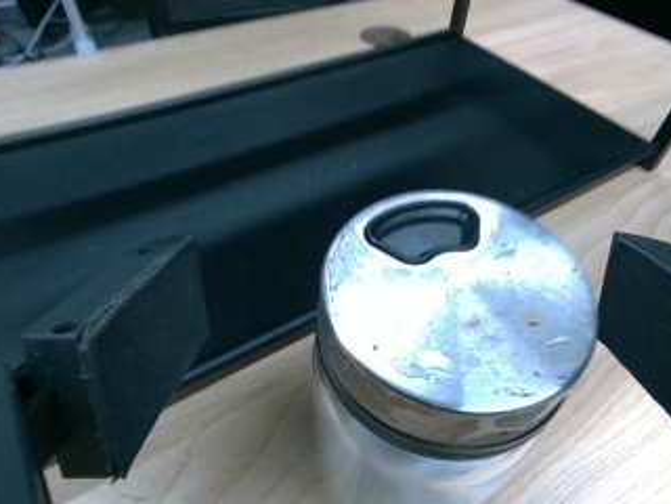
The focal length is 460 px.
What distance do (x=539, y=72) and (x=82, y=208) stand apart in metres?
0.367

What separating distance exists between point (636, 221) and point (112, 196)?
293mm

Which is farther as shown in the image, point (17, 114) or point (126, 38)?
point (126, 38)

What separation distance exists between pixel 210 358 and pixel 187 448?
3.4cm

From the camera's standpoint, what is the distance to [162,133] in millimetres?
293

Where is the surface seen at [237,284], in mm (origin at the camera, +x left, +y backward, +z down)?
(44, -209, 15)

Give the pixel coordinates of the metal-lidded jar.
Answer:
(456, 316)

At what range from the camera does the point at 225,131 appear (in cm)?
29.5

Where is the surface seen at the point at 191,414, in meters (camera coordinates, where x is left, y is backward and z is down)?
(0.052, -0.169, 0.059)

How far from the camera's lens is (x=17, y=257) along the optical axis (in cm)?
21.9

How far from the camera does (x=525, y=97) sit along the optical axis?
1.079 feet

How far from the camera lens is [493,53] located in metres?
0.381

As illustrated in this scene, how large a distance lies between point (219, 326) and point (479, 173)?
0.558 feet

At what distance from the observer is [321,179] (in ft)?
0.855

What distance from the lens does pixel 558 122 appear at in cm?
30.7

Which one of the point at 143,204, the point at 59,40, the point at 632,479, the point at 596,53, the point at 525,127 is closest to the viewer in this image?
the point at 632,479

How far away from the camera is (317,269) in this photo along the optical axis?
215 millimetres

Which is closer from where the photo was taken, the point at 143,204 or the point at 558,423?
the point at 558,423
